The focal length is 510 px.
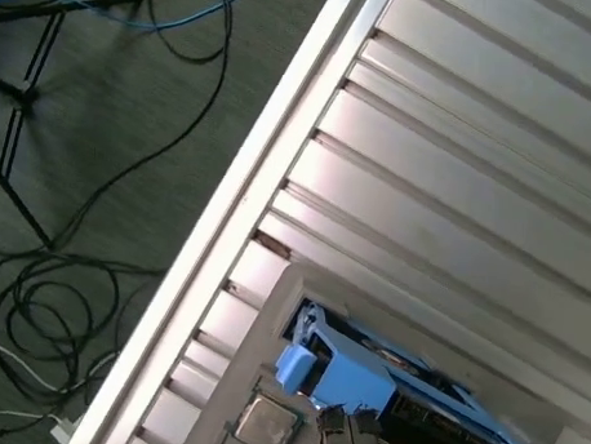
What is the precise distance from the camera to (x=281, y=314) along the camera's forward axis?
32.2 cm

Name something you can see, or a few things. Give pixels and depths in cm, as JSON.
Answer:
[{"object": "square processor chip", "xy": [269, 426], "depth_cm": 32.5}, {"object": "disk", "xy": [364, 376], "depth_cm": 18.8}, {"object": "straight pale edge rail", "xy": [248, 195], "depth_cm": 35.3}]

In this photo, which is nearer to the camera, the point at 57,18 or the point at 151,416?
the point at 151,416

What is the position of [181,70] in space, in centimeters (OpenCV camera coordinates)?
(-26.0, -34.5, 118.5)

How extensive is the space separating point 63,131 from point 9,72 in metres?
0.174

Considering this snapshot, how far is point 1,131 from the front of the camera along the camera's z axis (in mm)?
1183

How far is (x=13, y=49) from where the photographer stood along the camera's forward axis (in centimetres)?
117.7

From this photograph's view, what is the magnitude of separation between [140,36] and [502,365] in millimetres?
1112

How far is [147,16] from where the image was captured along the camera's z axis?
1.190 metres

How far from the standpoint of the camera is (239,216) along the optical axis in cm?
35.2

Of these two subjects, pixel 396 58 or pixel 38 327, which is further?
pixel 38 327

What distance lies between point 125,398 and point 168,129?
909mm

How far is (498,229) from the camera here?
0.344 meters

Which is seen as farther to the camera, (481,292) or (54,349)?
(54,349)

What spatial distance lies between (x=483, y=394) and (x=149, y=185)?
38.66 inches

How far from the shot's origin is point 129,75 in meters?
1.188

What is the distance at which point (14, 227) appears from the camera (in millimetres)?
1187

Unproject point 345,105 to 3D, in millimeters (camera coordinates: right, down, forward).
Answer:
(34, -79, 351)
